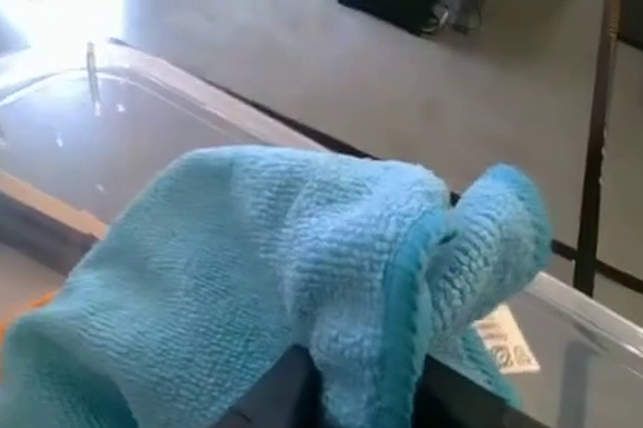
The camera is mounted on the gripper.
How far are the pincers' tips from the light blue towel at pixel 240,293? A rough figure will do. 0.03 m
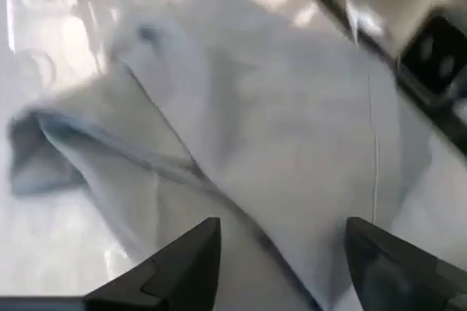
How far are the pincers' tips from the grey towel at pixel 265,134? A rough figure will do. 0.06 m
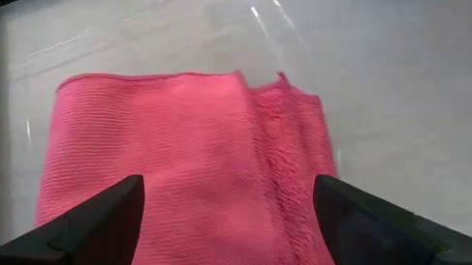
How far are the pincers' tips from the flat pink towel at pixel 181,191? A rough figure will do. 0.06 m
